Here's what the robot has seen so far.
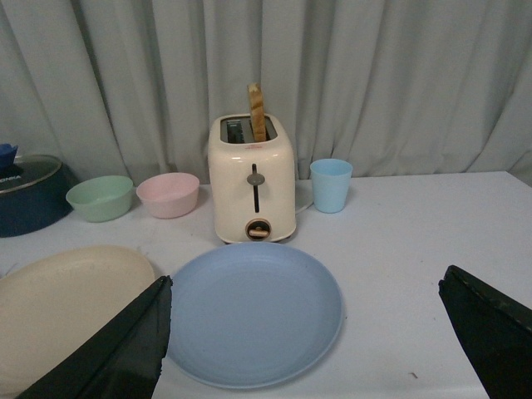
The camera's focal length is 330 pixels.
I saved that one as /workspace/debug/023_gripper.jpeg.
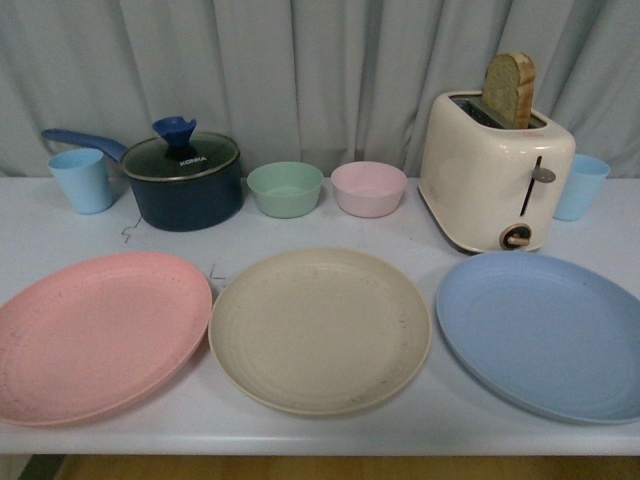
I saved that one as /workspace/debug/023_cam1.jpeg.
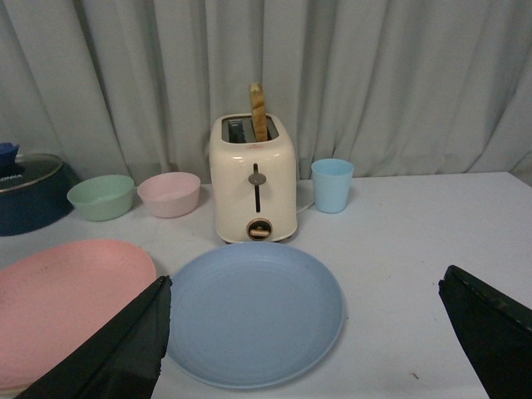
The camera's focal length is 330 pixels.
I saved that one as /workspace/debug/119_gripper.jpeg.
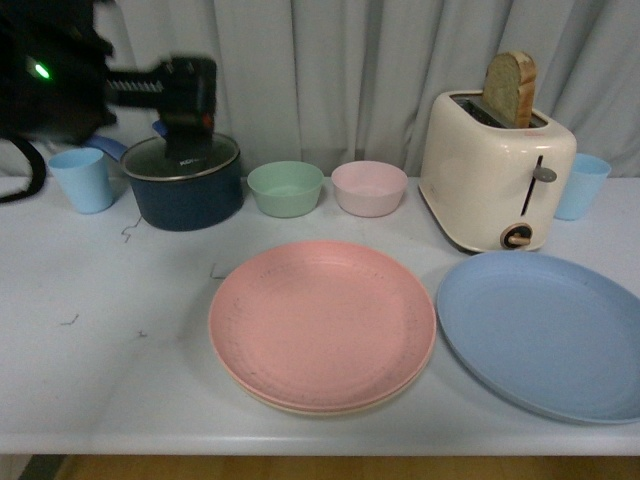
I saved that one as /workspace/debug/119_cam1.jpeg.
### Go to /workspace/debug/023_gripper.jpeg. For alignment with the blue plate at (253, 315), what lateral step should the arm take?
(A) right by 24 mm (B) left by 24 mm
B

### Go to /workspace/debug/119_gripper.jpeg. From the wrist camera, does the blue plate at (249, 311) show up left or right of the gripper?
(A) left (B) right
A

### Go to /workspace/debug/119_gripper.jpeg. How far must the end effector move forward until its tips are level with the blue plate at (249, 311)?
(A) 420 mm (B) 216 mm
B

